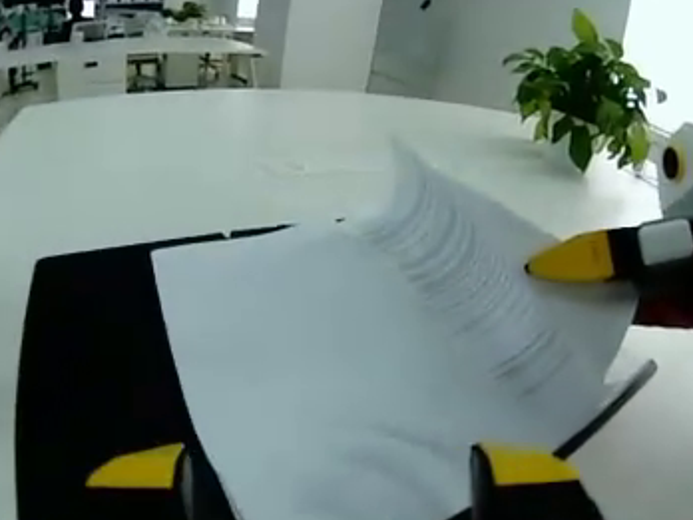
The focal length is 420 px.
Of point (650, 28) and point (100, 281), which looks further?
point (650, 28)

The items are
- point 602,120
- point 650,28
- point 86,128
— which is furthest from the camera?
point 650,28

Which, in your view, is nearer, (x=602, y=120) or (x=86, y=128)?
(x=86, y=128)

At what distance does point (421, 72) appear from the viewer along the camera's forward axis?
3.217 meters

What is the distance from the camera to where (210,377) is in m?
0.244

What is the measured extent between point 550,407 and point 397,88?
11.885ft

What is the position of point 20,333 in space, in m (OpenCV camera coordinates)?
(-0.234, 0.054, 0.233)

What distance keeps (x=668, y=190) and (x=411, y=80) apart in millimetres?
3455

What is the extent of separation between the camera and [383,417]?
23.7 centimetres

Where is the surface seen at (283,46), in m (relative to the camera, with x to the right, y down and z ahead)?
(-0.415, -1.451, 2.581)

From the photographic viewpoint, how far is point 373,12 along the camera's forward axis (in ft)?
9.014

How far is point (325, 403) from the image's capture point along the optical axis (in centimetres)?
24.1

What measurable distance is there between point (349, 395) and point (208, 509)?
0.362ft

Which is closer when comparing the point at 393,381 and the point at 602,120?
the point at 393,381

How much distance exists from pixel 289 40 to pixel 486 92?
145.1cm

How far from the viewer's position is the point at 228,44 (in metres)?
2.384

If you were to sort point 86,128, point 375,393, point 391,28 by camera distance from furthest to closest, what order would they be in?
point 391,28 > point 86,128 > point 375,393

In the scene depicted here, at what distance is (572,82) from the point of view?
79.8 cm

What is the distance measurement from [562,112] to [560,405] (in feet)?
2.579

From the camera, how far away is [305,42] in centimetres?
263.9

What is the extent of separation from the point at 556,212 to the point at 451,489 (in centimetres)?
54.0

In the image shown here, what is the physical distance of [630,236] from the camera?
0.190 m

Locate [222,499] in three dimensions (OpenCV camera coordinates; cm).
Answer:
(-6.1, 12.0, 17.9)
